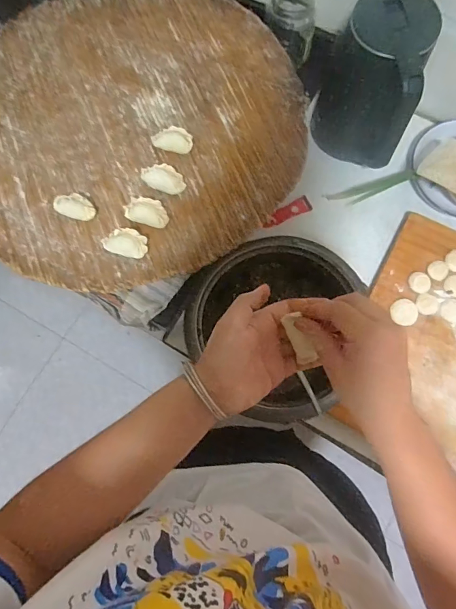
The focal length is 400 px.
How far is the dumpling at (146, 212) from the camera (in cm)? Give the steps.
Edge pixels: (123, 207), (169, 219)
True span ≈ 6.1 cm
Span in pixels = sqrt((169 - 123)^2 + (219 - 207)^2) = 48 px
Distance = focal length * true span / span in pixels = 400 * 6.1 / 48 = 50.8 cm
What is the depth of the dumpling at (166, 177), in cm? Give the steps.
Edge pixels: (141, 170), (186, 186)
True span ≈ 6.3 cm
Span in pixels = sqrt((186 - 141)^2 + (186 - 170)^2) = 48 px
Distance = focal length * true span / span in pixels = 400 * 6.3 / 48 = 52.5 cm
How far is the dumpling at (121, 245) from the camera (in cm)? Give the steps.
Edge pixels: (102, 239), (148, 251)
True span ≈ 6.0 cm
Span in pixels = sqrt((148 - 102)^2 + (251 - 239)^2) = 48 px
Distance = focal length * true span / span in pixels = 400 * 6.0 / 48 = 50.0 cm
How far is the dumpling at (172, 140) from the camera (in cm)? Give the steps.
Edge pixels: (151, 137), (193, 146)
True span ≈ 5.8 cm
Span in pixels = sqrt((193 - 151)^2 + (146 - 137)^2) = 43 px
Distance = focal length * true span / span in pixels = 400 * 5.8 / 43 = 54.0 cm
